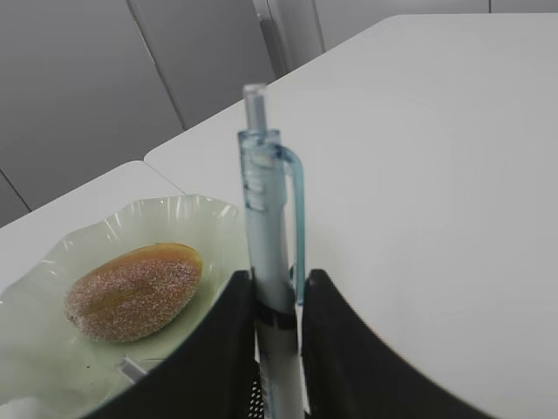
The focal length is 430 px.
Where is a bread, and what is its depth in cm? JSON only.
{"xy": [133, 291], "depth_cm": 32.4}
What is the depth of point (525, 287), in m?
0.289
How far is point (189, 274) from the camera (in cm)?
34.6
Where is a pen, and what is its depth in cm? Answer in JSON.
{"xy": [266, 219], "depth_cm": 10.4}
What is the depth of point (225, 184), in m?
0.527
